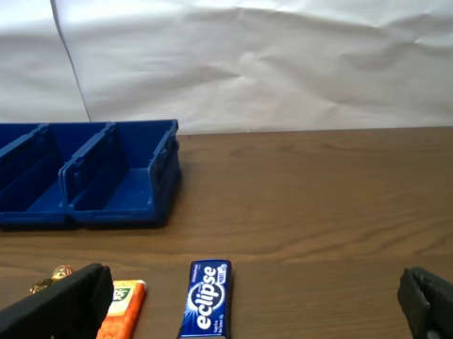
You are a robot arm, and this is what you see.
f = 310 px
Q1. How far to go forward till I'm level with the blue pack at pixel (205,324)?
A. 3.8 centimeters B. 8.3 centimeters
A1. B.

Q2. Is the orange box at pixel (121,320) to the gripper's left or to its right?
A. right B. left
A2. B.

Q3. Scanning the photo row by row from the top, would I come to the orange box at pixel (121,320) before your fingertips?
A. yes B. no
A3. B.

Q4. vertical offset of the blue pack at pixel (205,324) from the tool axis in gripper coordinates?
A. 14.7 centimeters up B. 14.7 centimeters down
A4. B.

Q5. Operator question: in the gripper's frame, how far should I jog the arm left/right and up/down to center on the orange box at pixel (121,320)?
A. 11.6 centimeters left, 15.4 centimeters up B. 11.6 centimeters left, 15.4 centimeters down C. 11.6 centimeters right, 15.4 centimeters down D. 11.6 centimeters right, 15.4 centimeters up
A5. B.

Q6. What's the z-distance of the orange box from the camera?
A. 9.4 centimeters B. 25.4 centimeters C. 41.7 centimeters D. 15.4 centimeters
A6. B.

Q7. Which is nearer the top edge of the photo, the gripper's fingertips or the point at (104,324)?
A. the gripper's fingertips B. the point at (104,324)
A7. A.

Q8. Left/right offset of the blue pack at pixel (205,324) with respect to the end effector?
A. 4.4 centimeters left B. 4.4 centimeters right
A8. A.

